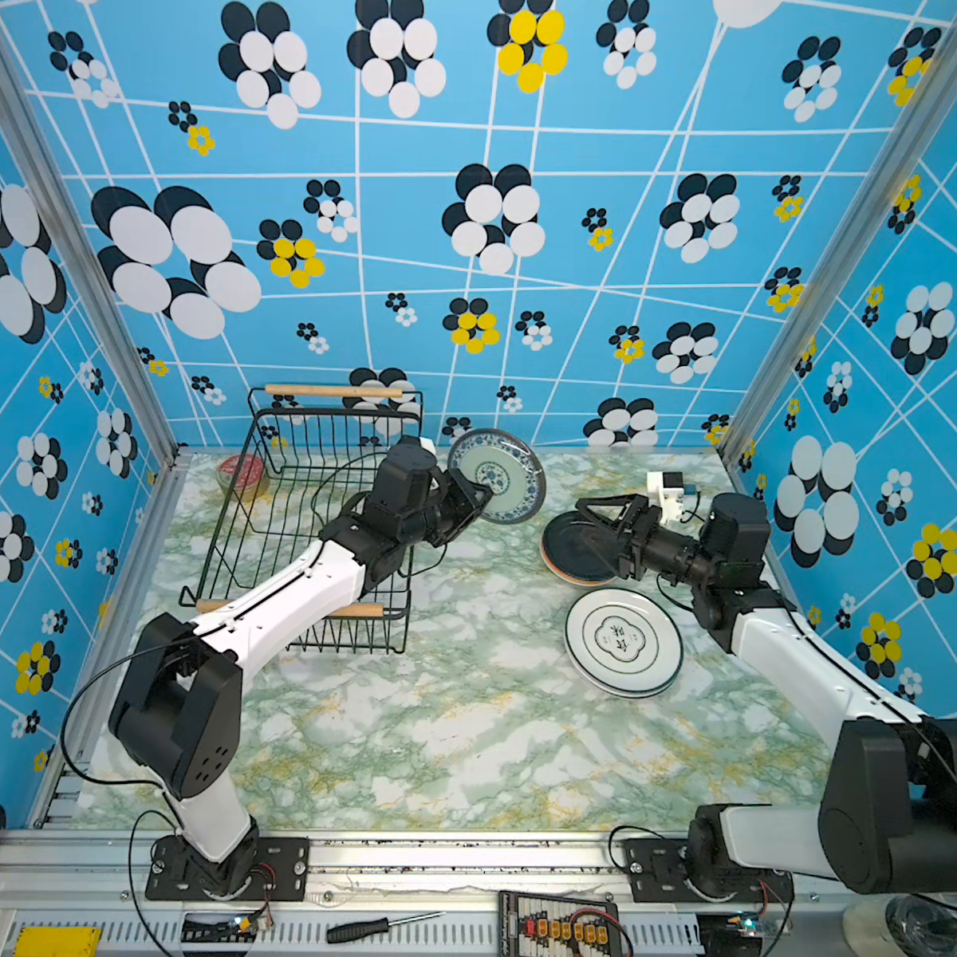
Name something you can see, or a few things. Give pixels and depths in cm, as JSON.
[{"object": "white plate green rim", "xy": [621, 641], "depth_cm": 92.3}, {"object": "black terminal board", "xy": [532, 923], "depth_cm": 69.9}, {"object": "black handled screwdriver", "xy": [375, 925], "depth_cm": 70.7}]
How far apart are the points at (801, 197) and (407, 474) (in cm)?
76.4
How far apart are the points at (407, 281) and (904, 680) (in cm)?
95.4
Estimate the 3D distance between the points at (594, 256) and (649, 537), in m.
0.489
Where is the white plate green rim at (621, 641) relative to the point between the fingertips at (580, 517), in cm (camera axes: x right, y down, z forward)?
9.4, 19.7, 10.5
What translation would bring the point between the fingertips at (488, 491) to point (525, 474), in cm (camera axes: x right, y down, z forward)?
5.7, -2.6, 2.7
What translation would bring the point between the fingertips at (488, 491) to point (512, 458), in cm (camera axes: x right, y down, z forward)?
3.8, -4.9, 2.8
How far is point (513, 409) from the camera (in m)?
1.197
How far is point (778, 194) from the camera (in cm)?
87.3
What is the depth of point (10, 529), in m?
0.800
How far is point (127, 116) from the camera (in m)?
0.795
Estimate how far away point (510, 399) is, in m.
1.174
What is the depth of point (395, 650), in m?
0.930
